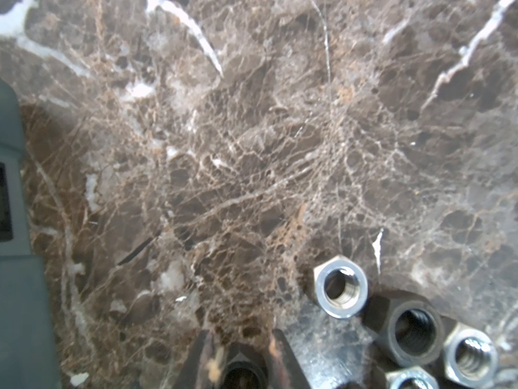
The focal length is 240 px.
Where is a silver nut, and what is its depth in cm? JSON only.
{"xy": [339, 278], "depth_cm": 10.1}
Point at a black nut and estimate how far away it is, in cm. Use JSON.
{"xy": [402, 317], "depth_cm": 9.7}
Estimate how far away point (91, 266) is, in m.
0.100
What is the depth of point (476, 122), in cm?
11.3
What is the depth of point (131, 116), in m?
0.106
